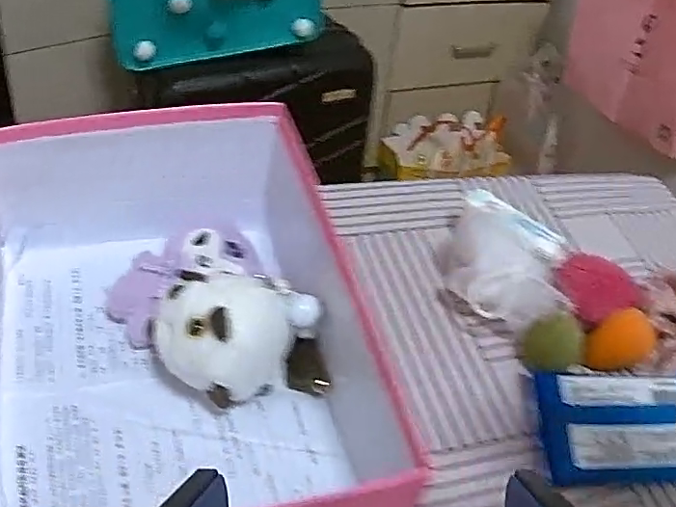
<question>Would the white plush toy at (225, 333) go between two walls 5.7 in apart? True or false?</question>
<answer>true</answer>
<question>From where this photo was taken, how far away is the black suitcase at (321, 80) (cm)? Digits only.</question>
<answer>102.4</answer>
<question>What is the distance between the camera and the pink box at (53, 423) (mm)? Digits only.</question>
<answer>394</answer>
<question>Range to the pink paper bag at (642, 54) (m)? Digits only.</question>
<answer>1.063</answer>
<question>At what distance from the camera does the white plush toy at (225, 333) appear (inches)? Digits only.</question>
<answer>14.7</answer>
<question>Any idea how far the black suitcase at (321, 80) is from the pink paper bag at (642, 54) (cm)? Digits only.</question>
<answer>52.7</answer>
